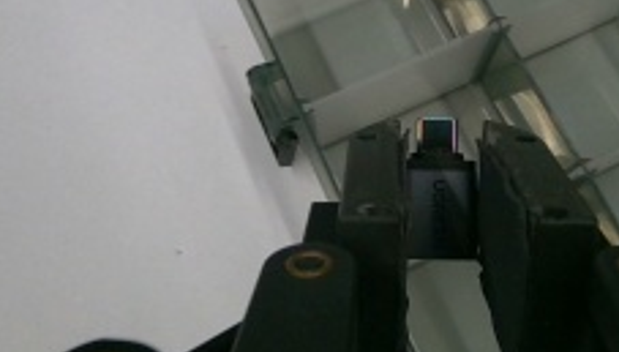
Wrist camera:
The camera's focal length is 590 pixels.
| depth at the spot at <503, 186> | 77 mm. |
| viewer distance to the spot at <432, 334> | 186 mm. |
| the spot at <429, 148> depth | 90 mm. |
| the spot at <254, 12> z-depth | 171 mm. |
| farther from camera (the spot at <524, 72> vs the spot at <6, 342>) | The spot at <6, 342>. |
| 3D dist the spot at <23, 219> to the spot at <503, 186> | 176 mm. |
